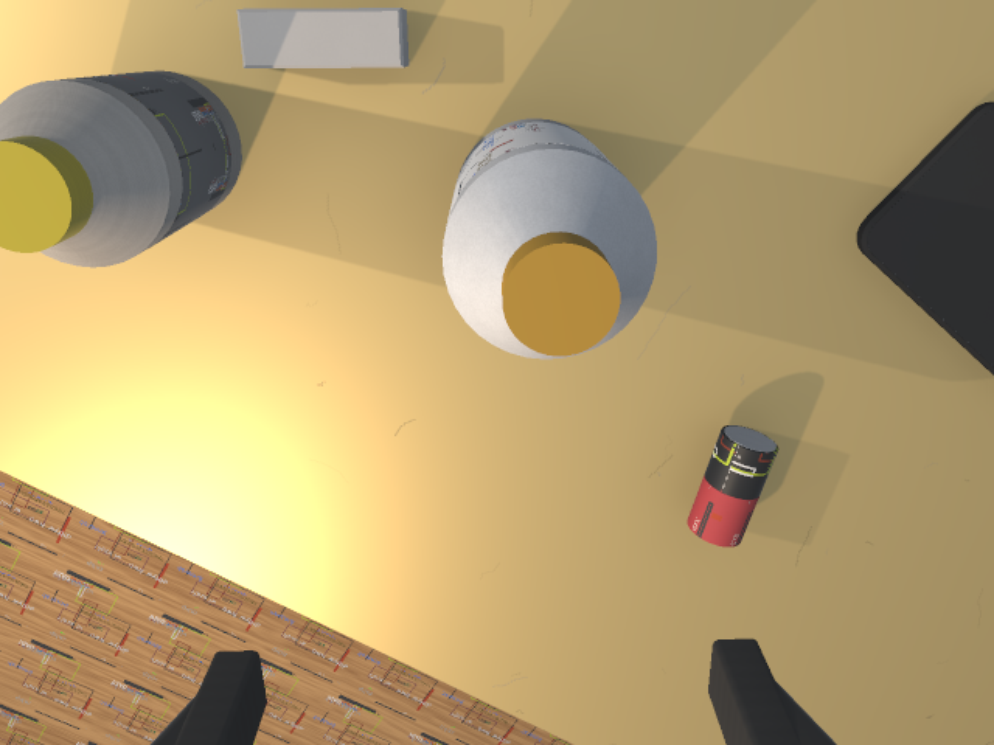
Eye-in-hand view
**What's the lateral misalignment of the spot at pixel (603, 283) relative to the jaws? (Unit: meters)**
0.030 meters to the right.

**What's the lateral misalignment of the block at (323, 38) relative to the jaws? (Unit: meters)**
0.058 meters to the left.

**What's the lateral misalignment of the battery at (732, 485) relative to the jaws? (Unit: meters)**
0.108 meters to the right.

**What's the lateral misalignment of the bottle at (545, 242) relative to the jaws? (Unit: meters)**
0.015 meters to the right.

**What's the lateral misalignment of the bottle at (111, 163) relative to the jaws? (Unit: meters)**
0.109 meters to the left.

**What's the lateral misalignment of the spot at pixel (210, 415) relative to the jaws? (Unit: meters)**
0.126 meters to the left.

